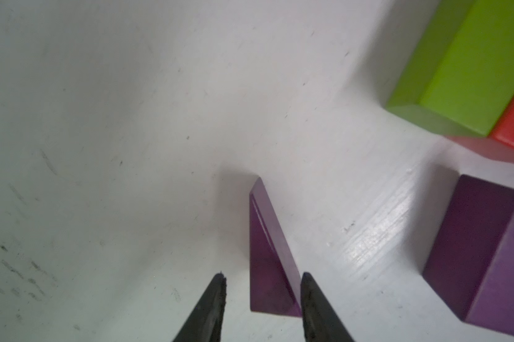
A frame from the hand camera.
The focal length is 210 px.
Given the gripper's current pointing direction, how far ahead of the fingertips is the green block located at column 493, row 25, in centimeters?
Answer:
about 2.2 cm
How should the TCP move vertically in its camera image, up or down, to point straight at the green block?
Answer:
up
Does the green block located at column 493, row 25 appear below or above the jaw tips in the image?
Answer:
above
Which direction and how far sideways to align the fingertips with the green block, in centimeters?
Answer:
right: 7.9 cm
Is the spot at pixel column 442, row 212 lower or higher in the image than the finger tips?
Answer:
higher
